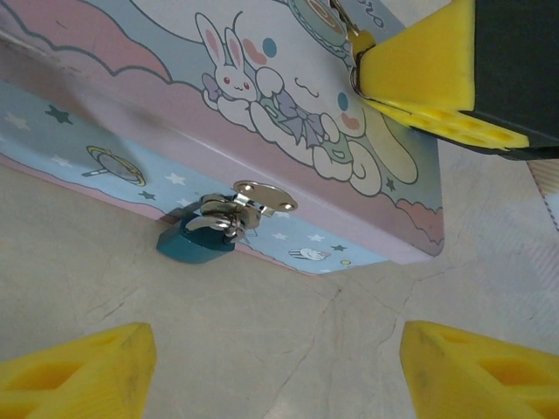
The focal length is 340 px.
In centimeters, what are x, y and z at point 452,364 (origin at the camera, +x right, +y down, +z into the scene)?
(3.6, 3.1, 6.8)

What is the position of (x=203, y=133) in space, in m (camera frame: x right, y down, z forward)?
(-0.018, -0.019, 0.087)

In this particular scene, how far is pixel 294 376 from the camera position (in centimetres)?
17.1

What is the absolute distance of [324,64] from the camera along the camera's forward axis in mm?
129

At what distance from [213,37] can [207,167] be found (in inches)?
1.48

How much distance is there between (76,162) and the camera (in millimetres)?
113

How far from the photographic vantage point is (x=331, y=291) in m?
0.202

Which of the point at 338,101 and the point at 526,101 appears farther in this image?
the point at 338,101

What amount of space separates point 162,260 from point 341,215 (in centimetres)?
8.1

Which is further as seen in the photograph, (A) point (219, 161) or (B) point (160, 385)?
(B) point (160, 385)

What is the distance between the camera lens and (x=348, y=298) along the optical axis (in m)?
0.209

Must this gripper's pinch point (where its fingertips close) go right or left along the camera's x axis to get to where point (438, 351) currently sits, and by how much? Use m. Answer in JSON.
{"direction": "right", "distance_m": 0.035}

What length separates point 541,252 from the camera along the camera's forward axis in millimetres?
443

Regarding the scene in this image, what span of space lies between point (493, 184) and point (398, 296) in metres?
0.259

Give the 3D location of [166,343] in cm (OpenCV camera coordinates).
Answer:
(-4.4, 5.4, 14.0)

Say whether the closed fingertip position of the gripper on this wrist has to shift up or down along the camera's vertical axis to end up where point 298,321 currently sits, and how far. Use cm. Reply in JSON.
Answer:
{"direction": "down", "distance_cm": 2.4}

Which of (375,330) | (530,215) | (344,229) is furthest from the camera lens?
(530,215)

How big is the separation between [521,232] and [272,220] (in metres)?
0.421

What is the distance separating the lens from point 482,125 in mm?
111

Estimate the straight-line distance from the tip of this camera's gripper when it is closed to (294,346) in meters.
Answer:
0.091

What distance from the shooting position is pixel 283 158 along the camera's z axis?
0.102m

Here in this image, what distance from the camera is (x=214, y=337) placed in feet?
0.500

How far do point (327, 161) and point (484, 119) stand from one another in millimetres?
50

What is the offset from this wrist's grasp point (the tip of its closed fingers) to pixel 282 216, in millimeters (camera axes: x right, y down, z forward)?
(2, -33, 33)

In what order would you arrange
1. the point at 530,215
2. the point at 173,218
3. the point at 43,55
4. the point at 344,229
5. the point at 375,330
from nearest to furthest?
the point at 43,55 → the point at 344,229 → the point at 173,218 → the point at 375,330 → the point at 530,215
